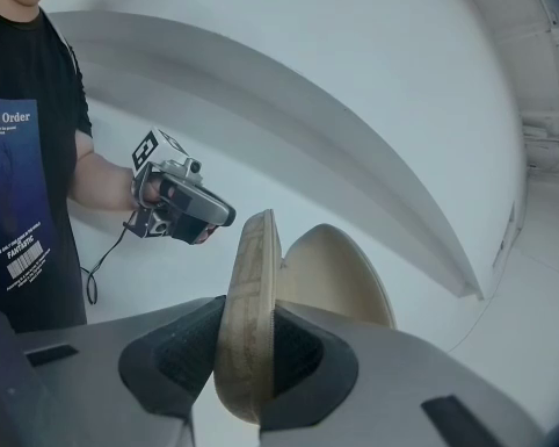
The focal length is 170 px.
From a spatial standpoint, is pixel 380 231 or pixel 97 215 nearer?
pixel 97 215

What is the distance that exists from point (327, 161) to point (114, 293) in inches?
30.70

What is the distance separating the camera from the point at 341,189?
55.6cm

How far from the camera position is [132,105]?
28.7cm

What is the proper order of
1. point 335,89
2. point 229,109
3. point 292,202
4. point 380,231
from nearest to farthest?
point 335,89, point 229,109, point 292,202, point 380,231

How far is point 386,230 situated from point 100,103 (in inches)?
41.10

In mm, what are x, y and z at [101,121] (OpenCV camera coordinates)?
(-439, -265, 259)

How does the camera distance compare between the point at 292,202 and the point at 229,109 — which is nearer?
the point at 229,109

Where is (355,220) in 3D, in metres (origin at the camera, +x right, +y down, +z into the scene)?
(0.264, -0.011, 0.605)

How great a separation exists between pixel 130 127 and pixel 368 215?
0.784 meters

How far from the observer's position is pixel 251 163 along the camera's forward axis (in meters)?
0.433

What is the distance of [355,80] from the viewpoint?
0.314m

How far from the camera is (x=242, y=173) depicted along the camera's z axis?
43.0 cm

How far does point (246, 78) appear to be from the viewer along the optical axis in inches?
13.47

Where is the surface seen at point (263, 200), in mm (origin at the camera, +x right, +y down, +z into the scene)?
(-41, -62, 465)

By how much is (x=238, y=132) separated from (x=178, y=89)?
19.8 centimetres

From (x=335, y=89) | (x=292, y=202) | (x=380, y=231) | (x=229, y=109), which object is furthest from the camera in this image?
(x=380, y=231)

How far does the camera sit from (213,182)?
407 mm

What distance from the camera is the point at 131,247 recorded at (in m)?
0.374

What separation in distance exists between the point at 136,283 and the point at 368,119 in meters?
0.754

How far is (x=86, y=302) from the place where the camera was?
1.097ft

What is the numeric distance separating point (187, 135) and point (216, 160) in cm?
9.9

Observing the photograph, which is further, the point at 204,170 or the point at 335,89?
the point at 204,170
